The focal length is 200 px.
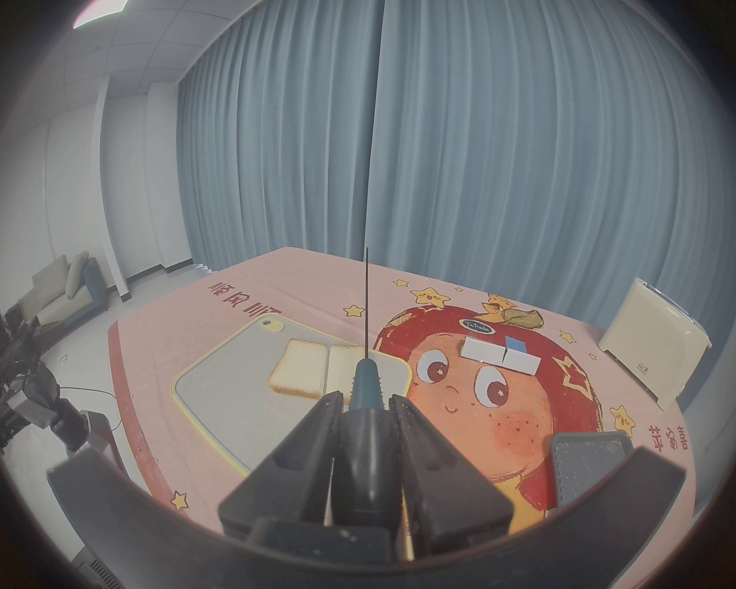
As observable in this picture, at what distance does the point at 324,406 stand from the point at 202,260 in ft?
10.317

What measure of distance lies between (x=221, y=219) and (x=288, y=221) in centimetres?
100.8

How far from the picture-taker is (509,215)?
2.329ft

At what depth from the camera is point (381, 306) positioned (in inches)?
14.53

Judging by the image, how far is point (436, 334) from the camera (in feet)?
0.993

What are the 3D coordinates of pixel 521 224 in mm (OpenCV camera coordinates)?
(668, -307, 703)

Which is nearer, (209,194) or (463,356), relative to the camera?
(463,356)

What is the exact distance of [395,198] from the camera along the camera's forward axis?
92.2cm

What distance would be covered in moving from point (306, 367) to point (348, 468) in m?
0.178

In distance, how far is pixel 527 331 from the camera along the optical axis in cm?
31.2

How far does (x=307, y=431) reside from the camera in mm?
60

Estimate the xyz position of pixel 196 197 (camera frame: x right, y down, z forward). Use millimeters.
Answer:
(-2013, -1145, 1738)

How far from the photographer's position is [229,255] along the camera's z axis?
1.811 m

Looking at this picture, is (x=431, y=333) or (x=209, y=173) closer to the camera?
(x=431, y=333)

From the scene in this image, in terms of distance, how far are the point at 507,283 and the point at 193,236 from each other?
339.6 centimetres

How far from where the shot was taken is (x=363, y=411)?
0.067m

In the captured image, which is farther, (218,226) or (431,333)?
(218,226)
